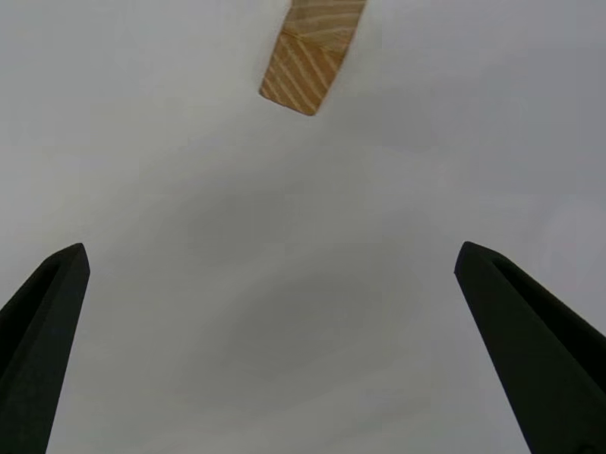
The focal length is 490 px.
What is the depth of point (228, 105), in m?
0.203
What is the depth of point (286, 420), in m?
0.264
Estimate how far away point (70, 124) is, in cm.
21.2
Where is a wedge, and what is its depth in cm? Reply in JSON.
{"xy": [311, 54], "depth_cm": 17.4}
